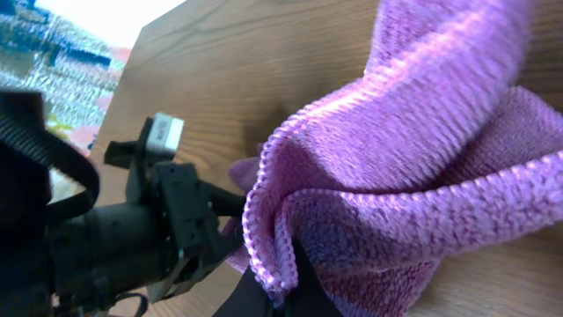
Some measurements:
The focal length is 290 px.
Work out how far the spot at [286, 36] is from the camera's viewpoint. Tell me briefly.

Roughly 13.1 in.

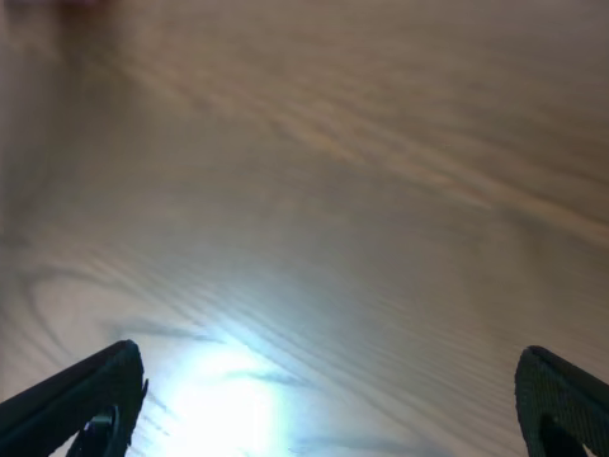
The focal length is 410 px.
Work out how far the spot at [358, 324] is from the camera's viewpoint. Tell me briefly.

Roughly 12.6 in.

